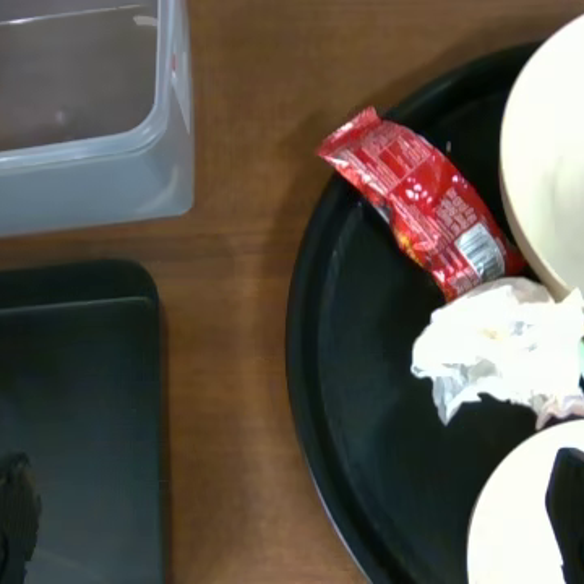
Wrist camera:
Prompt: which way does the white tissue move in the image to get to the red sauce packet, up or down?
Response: up

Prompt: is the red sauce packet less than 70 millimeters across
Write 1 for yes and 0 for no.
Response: 1

